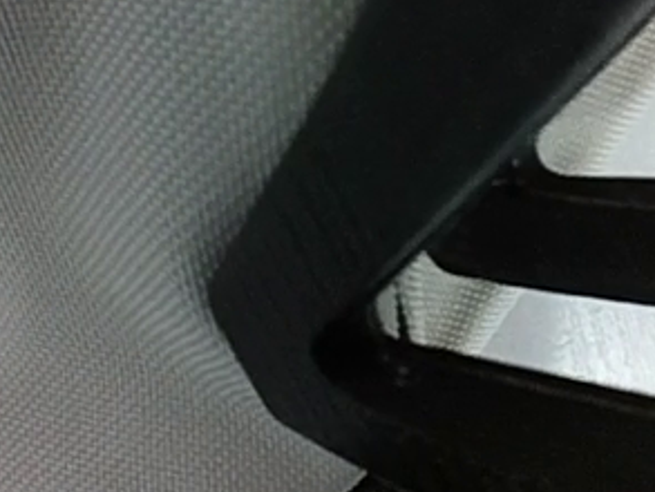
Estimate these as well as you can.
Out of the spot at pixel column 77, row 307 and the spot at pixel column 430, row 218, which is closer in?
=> the spot at pixel column 430, row 218
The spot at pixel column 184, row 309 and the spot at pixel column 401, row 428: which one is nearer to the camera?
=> the spot at pixel column 401, row 428
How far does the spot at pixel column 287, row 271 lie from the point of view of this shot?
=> about 0.057 metres
